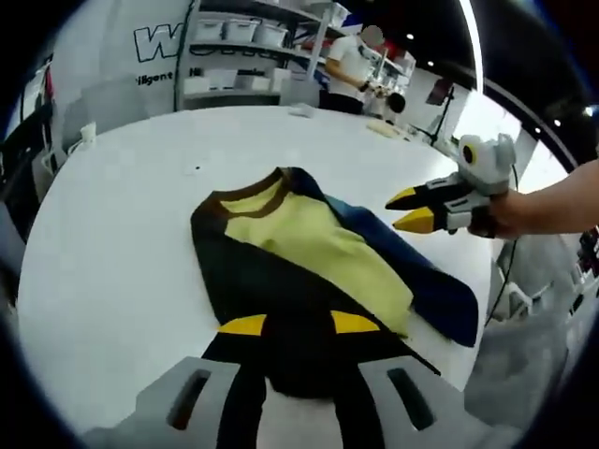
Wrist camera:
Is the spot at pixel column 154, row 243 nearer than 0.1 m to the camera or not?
no
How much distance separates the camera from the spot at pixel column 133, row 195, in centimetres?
25.2 cm
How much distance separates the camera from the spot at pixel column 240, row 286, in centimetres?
16.1 cm
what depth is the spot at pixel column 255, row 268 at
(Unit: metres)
0.172 m
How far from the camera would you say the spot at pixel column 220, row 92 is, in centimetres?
150.7 cm
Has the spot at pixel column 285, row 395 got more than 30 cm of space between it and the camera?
no
